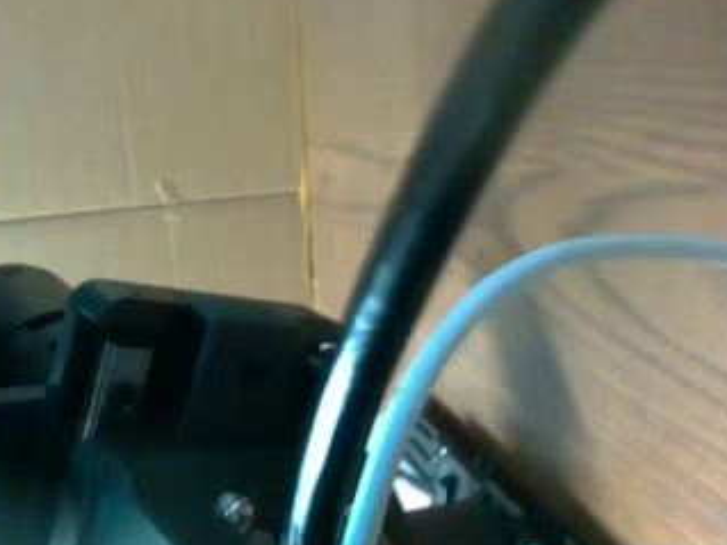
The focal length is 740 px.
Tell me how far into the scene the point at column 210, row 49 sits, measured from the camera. Depth: 85.4 centimetres.
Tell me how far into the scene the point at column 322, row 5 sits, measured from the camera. Depth: 79.4 centimetres.
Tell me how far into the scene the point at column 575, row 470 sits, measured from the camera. Depth: 42.1 centimetres.
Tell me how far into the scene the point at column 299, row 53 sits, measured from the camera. Depth: 89.0 centimetres.
